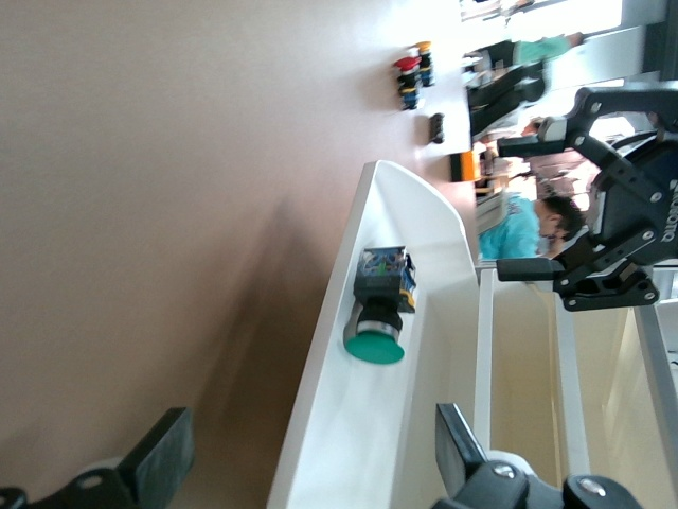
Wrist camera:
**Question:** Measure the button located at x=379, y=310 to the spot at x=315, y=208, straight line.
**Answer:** I get 16.5 cm.

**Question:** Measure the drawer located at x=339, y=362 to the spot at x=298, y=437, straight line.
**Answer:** I get 6.9 cm.

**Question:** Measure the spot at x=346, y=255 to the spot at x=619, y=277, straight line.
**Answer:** I get 25.1 cm.

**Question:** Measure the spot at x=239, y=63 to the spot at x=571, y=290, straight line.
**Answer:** I get 34.0 cm.

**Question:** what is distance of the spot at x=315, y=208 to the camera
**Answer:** 40.3 cm, roughly.

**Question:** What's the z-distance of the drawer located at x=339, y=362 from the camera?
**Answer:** 26.7 cm or so.

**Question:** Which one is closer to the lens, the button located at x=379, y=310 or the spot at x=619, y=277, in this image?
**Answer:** Looks like the button located at x=379, y=310.

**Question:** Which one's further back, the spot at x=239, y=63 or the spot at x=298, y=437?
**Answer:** The spot at x=239, y=63, by depth.

